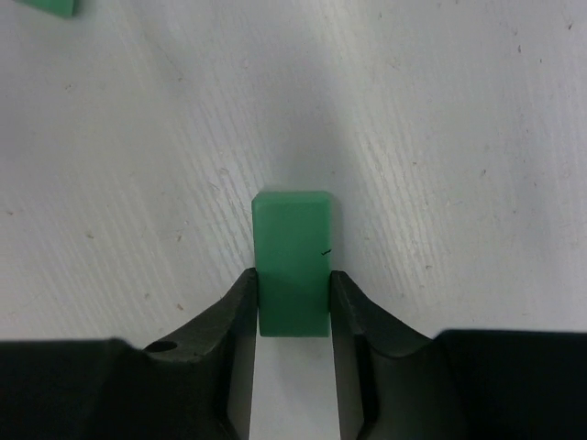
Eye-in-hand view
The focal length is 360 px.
[request] Can you tell me which is farther away, point [48, 212] or the green block at pixel [292, 242]?
1: the green block at pixel [292, 242]
2: point [48, 212]
[reply] 2
[request] is the camera less than 20 cm away from point [145, 73]
1: Yes
2: No
[reply] 1
[request] What's the z-distance of point [319, 242] from the camera?
1: 27 cm
2: 14 cm
[reply] 2
[request] Of point [208, 32] and point [212, 348], is the latter farther from the camera?
1: No
2: Yes
[reply] 1
[request] Along the viewing direction, how far away is point [125, 60]?
1: 14 cm
2: 7 cm
3: 4 cm
[reply] 1
[request] Work out how far the green block at pixel [292, 242] is from point [319, 242]. Roughly is fine.
[reply] 1 cm
[request] What's the range from the camera to point [189, 167]?
1: 15 cm
2: 9 cm
[reply] 1
